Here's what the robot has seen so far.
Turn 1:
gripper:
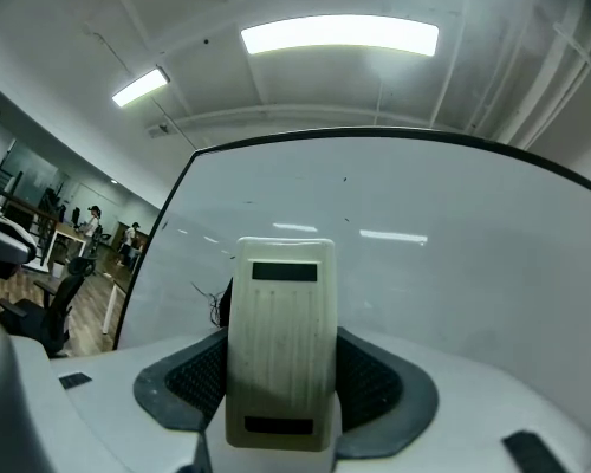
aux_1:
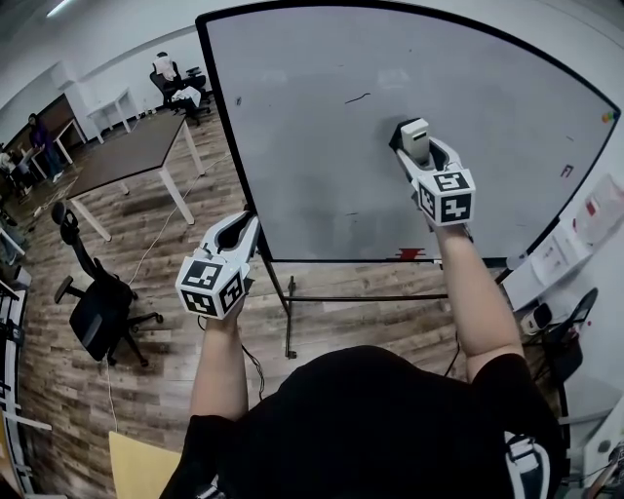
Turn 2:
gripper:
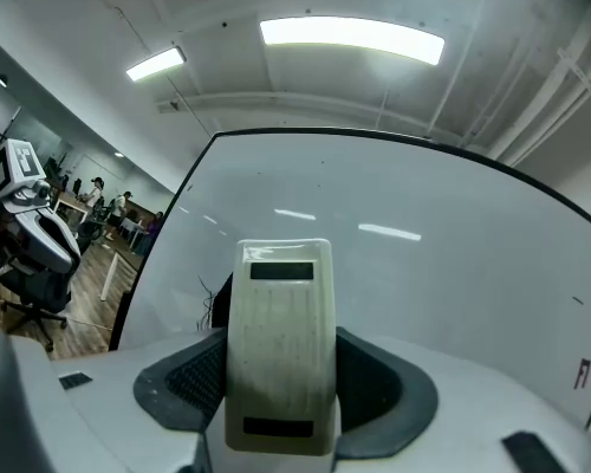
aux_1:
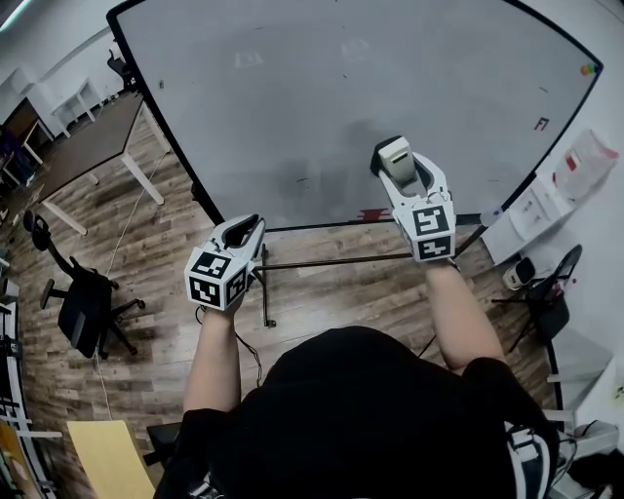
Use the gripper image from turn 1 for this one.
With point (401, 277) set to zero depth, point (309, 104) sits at one hundred eighty-two centimetres.
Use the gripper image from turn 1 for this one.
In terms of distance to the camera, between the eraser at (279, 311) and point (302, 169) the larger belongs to point (302, 169).
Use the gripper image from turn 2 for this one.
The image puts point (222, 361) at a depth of seven centimetres.
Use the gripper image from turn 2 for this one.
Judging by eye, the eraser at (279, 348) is seven centimetres from the camera.
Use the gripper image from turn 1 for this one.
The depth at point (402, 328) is fourteen centimetres.
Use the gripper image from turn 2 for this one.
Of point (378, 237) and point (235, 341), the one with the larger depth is point (378, 237).
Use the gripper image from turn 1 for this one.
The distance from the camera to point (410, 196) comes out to eighteen centimetres.
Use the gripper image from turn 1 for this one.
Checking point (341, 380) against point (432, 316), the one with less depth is point (341, 380).
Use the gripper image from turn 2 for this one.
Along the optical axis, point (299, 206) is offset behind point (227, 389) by twenty-five centimetres.
